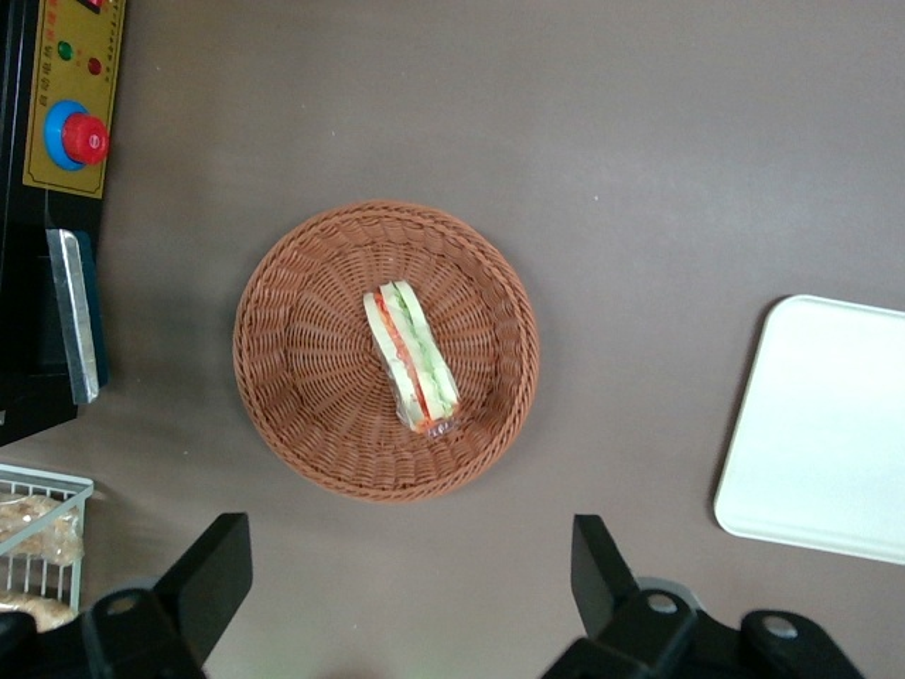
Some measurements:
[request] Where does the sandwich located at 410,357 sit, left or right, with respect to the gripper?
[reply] Left.
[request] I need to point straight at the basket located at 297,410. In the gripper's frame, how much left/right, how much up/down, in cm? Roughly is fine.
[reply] 15 cm left / 8 cm down.
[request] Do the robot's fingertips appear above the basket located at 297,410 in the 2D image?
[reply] No.
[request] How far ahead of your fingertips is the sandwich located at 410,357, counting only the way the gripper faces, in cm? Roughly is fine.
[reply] 32 cm.
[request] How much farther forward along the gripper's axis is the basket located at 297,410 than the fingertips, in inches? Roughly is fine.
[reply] 16 in.
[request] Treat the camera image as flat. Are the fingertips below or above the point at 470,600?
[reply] Above.
